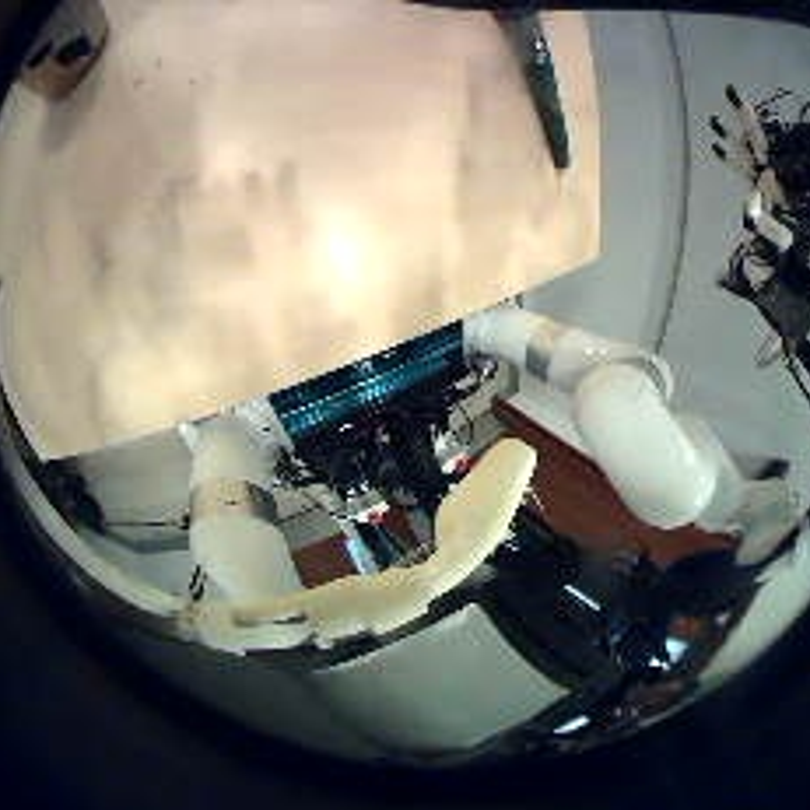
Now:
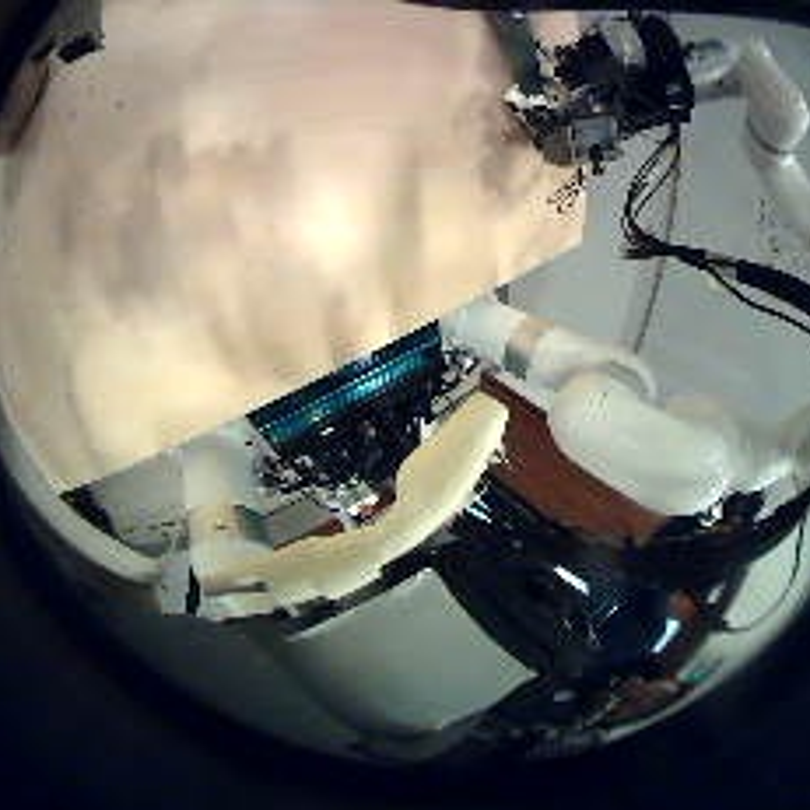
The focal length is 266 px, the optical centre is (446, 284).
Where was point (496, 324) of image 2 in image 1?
[517, 327]
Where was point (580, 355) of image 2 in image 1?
[600, 354]
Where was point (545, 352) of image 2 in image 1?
[565, 350]
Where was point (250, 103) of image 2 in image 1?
[304, 105]
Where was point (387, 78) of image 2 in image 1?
[420, 96]
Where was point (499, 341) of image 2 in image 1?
[520, 343]
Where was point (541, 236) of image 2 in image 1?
[559, 245]
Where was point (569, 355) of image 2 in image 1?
[590, 354]
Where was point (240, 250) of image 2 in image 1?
[284, 232]
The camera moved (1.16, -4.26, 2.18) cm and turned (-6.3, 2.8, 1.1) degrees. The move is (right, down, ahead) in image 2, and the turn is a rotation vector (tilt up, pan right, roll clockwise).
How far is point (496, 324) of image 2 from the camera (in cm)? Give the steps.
Same point in image 1: (517, 327)
Lens distortion: small
With the camera's turn undone = (517, 327) rotated by (6.3, -2.8, -1.1) degrees = (503, 296)
Parallax in y = 296 - 324 = -28 px
Pixels from centre = 296 - 284 = 12 px
Depth = (focal length · move down - pixels from centre · move ahead) / parallax = (266 · (-4.26) - 12 · 2.18) / (-28) = (-1133.16 - 26.16) / (-28) = -1159.32 / (-28) = 41.4 cm
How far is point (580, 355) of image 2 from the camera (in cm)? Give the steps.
Same point in image 1: (600, 354)
Lens distortion: too large to triangulate
Depth ≈ 31.8 cm
